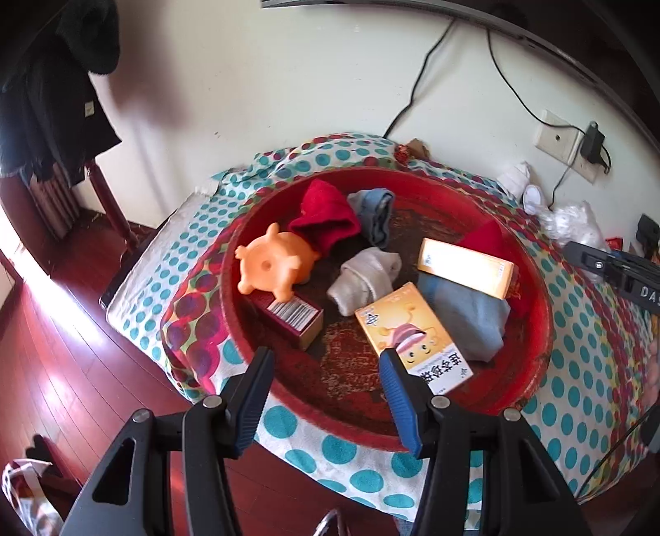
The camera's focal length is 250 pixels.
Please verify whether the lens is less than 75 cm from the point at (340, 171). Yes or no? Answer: yes
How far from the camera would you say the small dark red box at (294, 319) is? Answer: 18.5 cm
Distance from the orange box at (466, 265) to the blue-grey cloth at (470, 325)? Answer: 5.0 cm
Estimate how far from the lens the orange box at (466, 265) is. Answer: 18.7 cm
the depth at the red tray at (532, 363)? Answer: 15.9 cm
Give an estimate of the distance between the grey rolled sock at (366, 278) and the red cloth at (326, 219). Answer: 6.1 cm
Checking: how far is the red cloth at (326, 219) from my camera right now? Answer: 20.8 cm
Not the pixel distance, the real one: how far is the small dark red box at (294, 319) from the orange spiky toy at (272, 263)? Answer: 4.4 cm
